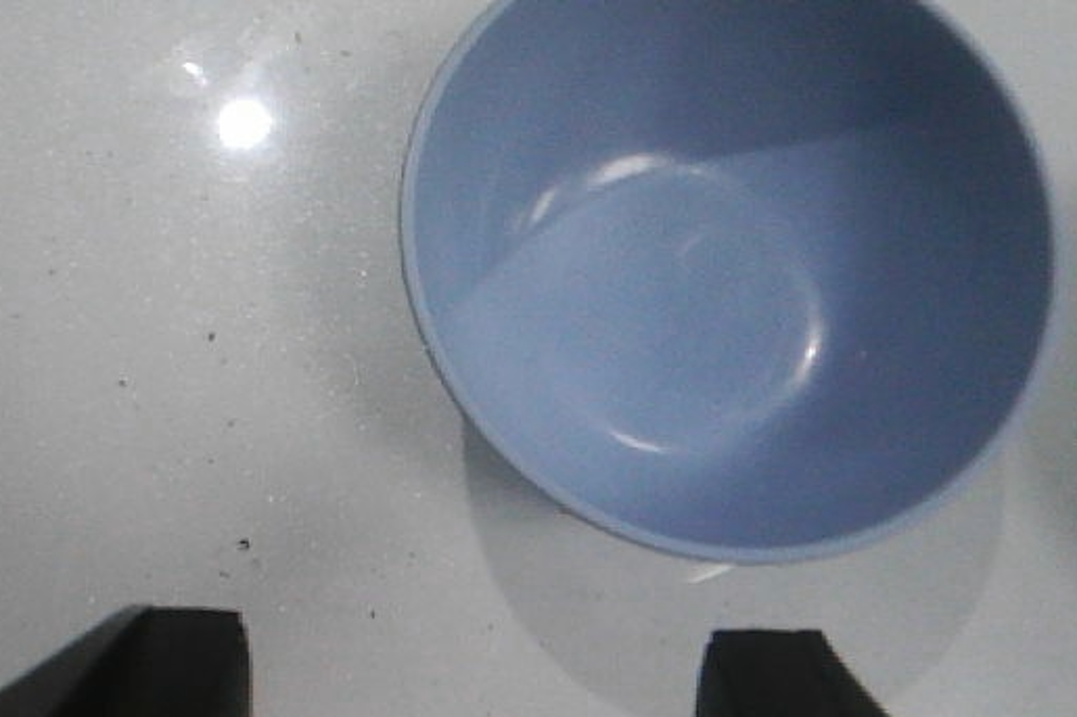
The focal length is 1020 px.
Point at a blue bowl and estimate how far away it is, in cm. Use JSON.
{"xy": [730, 245], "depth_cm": 26.3}
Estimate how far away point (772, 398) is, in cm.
25.7
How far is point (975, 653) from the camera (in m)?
0.248
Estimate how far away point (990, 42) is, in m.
0.281
